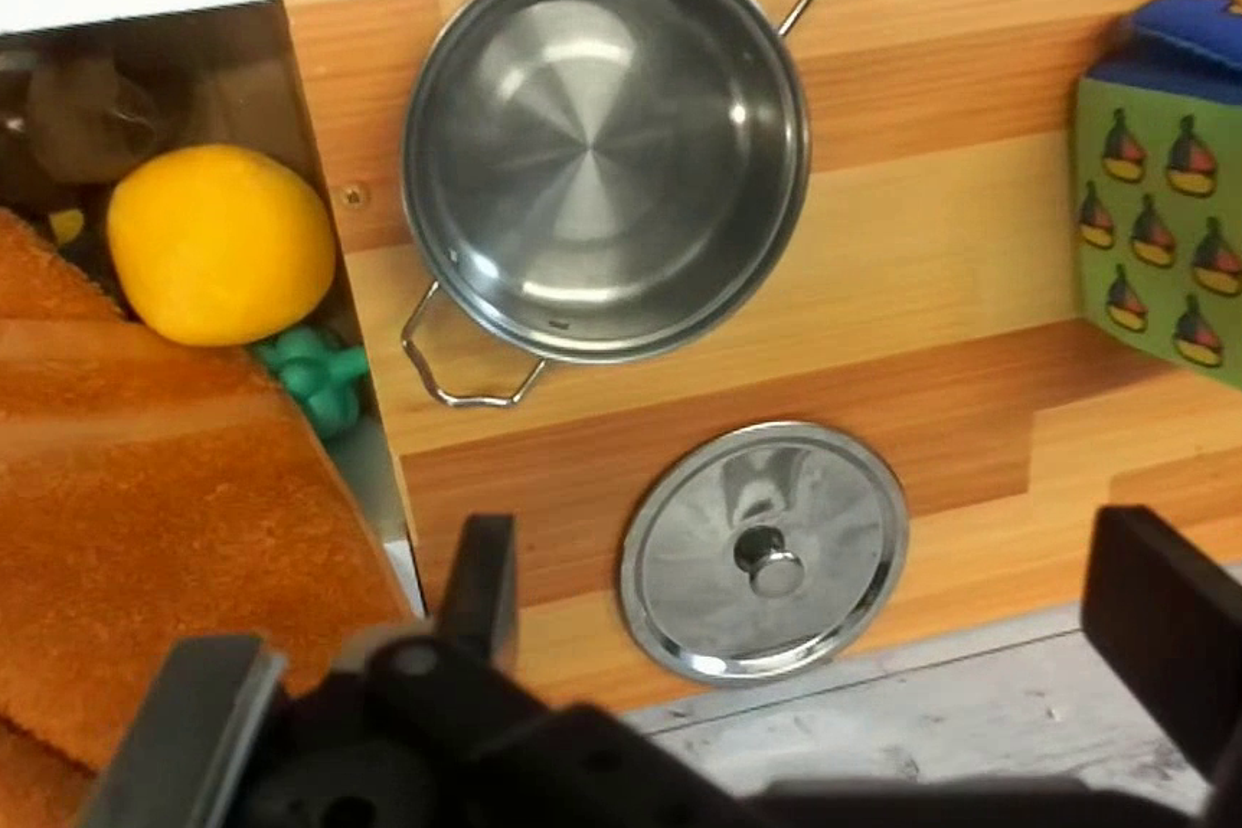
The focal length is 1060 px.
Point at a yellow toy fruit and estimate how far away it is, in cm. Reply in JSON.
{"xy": [219, 244], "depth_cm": 30.6}
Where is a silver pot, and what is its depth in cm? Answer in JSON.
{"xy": [604, 153], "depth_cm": 26.7}
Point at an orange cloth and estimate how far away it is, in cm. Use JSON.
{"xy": [6, 539], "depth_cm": 28.3}
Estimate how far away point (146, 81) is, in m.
0.313
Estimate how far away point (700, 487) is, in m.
0.332
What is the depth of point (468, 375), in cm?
30.3
